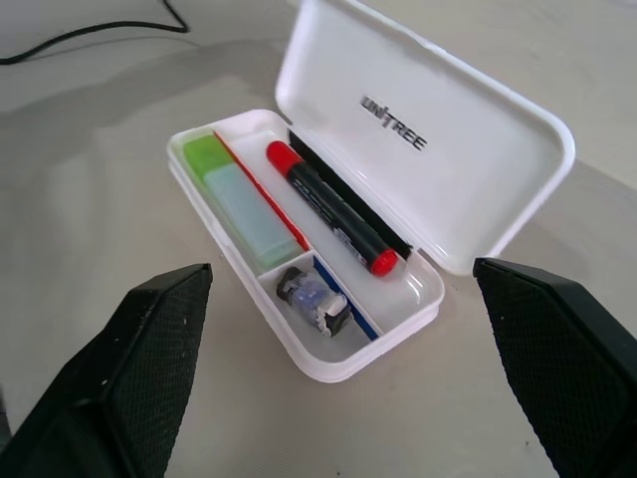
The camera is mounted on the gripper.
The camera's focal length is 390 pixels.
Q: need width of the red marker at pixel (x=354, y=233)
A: 16 mm.
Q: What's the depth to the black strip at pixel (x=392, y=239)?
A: 225 mm.
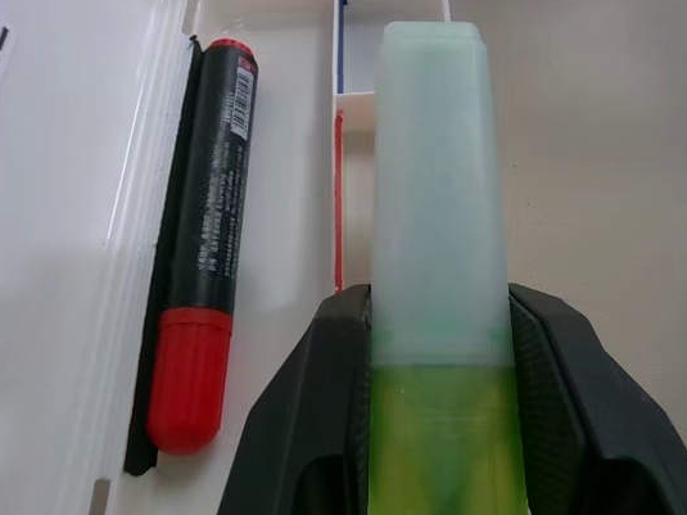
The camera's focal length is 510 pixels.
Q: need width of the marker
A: 17 mm.
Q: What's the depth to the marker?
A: 129 mm.
